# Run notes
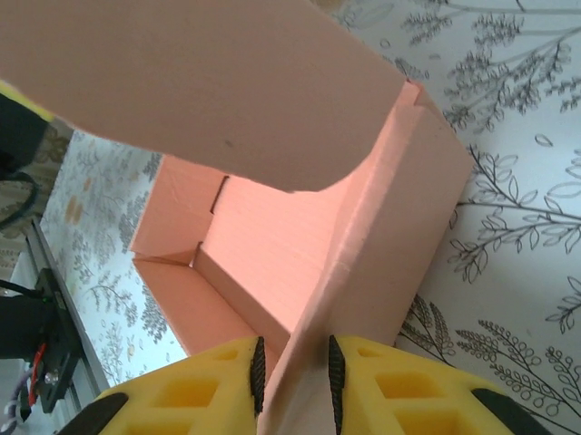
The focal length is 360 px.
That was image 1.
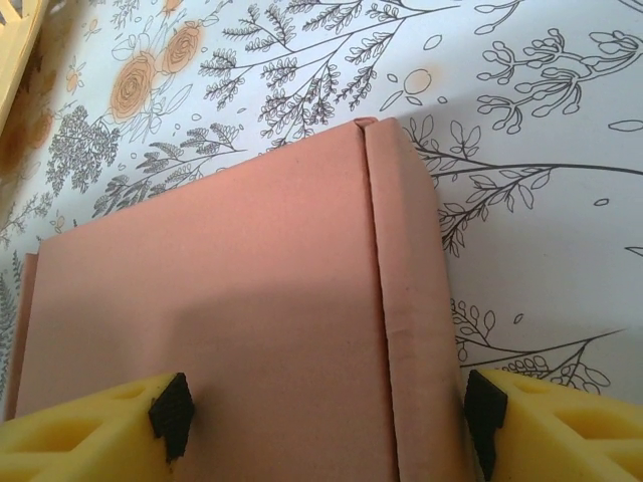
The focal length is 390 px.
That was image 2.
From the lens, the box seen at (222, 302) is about 9.9 cm away.
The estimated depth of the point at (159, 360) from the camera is 10.8 cm.
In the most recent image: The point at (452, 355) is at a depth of 9.6 cm.
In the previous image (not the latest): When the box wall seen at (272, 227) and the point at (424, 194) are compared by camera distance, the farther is the box wall seen at (272, 227).
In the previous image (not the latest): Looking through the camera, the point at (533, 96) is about 11.6 cm away.
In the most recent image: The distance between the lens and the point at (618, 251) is 9.0 cm.
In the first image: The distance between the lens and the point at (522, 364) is 10.1 cm.
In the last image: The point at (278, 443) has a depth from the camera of 8.6 cm.
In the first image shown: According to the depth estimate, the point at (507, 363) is 10.3 cm from the camera.
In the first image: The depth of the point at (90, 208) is 41.0 cm.
